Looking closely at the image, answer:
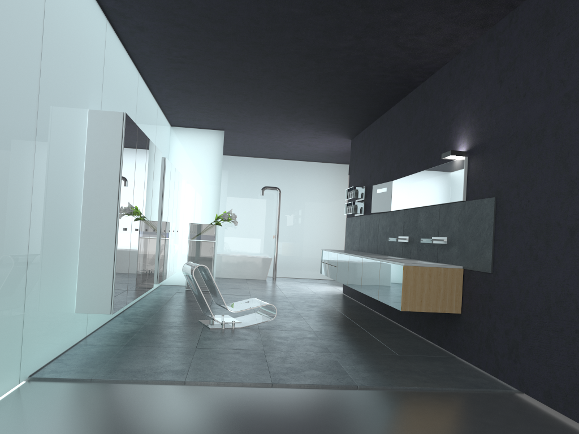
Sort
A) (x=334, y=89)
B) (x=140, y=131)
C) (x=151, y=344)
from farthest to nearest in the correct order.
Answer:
(x=334, y=89), (x=140, y=131), (x=151, y=344)

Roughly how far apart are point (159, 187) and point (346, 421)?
559 cm

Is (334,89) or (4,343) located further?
(334,89)

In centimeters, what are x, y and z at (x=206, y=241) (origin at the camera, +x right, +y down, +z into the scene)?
(-186, 29, 1119)

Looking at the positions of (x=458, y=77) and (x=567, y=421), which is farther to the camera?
(x=458, y=77)

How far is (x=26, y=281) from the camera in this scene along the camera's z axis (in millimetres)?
4084

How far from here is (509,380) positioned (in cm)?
484

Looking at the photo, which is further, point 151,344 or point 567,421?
point 151,344

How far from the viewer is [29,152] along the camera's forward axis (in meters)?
4.00

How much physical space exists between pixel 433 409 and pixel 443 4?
394 cm

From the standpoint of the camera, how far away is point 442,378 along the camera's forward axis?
4965mm

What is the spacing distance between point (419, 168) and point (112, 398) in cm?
548

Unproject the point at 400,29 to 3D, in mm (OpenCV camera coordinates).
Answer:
(1284, -2299, 5793)

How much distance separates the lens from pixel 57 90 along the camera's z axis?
4.51m

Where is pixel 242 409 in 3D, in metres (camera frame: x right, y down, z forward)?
(-0.35, 1.38, 3.81)

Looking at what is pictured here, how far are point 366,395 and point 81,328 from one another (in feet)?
10.9

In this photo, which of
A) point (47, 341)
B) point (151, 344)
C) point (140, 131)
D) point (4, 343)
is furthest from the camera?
point (140, 131)

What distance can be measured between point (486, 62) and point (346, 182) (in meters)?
10.6

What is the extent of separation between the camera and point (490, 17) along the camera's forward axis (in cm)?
538

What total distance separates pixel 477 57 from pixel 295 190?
1039cm

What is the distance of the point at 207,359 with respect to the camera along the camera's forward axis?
5.17 metres

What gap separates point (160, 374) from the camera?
14.9 ft

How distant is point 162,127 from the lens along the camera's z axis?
10678 millimetres
